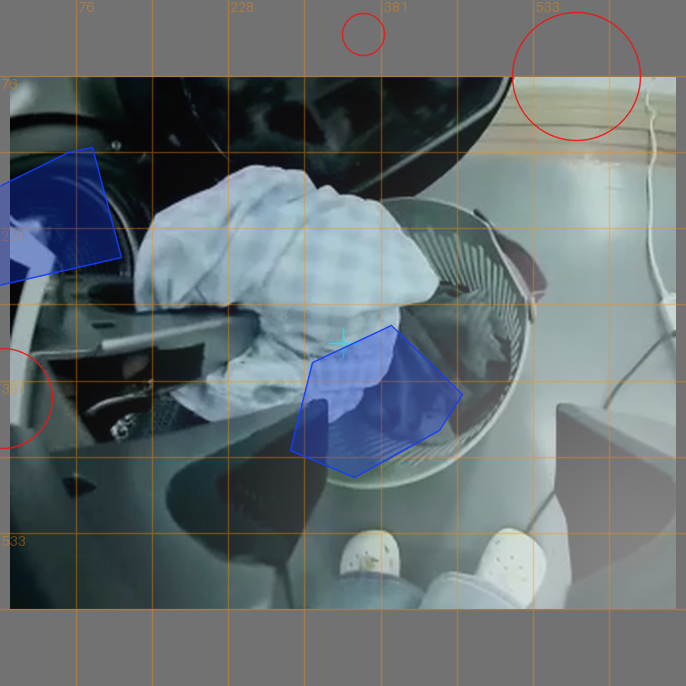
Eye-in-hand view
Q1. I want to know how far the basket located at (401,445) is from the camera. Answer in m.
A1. 0.456 m

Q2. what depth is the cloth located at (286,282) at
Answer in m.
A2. 0.169 m

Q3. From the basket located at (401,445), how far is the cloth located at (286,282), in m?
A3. 0.363 m

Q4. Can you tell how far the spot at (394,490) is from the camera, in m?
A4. 0.556 m

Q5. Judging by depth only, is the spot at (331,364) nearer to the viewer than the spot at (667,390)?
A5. Yep

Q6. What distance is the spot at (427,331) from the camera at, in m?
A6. 0.442 m

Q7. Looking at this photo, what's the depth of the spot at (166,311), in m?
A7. 0.162 m

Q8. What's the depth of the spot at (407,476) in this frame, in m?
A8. 0.281 m

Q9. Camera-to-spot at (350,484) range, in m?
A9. 0.295 m

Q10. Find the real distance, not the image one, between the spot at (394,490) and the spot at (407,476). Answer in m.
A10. 0.316 m

